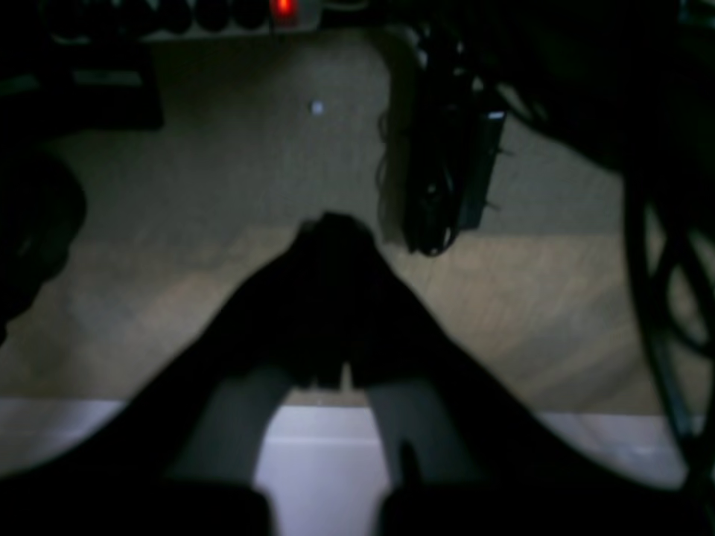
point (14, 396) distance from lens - 969mm
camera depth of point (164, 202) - 646mm
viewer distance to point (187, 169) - 612mm
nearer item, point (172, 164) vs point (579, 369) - Point (172, 164)
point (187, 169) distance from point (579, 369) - 911mm
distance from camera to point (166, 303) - 785mm
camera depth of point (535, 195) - 673mm
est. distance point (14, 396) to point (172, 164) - 861mm
